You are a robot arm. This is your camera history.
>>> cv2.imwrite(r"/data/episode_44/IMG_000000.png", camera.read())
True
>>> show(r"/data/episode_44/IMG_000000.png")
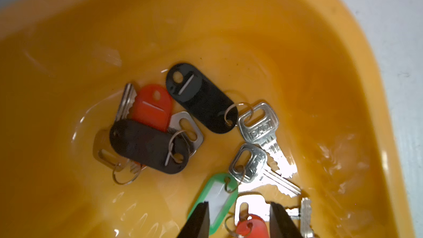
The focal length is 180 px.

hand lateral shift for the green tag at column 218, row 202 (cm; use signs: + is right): -1.2
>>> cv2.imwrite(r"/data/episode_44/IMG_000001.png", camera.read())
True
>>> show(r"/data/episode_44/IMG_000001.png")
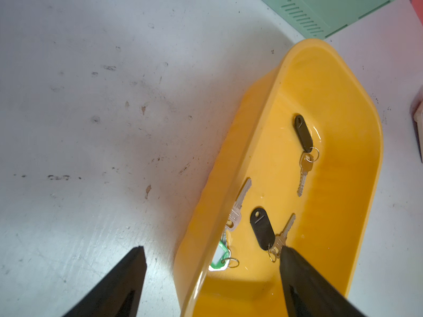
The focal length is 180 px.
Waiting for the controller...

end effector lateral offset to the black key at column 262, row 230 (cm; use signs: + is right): 5.7
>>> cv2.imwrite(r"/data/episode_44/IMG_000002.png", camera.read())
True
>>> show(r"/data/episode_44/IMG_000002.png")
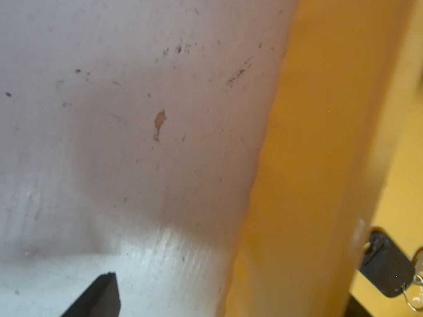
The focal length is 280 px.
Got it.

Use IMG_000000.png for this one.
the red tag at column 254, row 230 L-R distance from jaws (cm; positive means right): 1.2
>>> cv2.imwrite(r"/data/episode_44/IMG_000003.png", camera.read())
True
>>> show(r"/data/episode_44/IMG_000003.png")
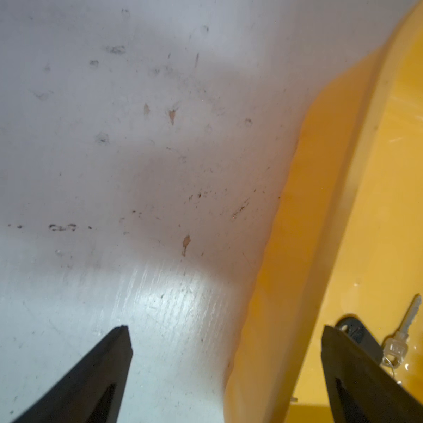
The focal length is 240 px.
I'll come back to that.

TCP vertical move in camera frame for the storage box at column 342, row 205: up
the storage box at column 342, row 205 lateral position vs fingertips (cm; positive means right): 3.6
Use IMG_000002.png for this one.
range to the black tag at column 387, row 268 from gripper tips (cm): 10.5
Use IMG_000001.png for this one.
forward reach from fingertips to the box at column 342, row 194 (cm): 10.2
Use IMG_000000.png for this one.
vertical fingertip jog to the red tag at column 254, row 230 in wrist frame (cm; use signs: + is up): -3.7
